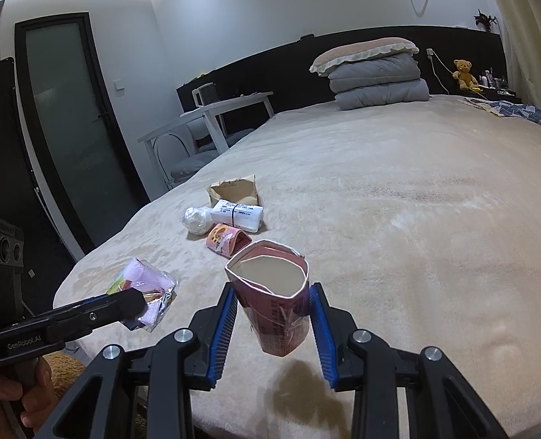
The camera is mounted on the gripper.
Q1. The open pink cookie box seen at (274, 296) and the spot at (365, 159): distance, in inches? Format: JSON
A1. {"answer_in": 16.3}

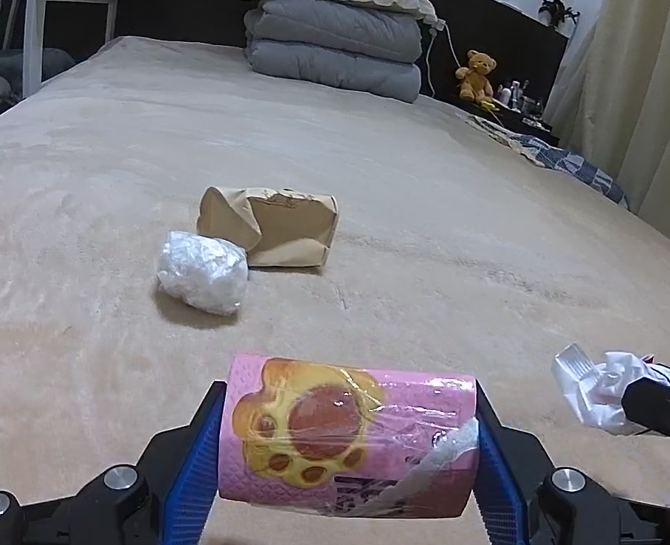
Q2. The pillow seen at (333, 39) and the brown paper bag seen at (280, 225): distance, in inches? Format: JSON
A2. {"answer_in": 50.2}

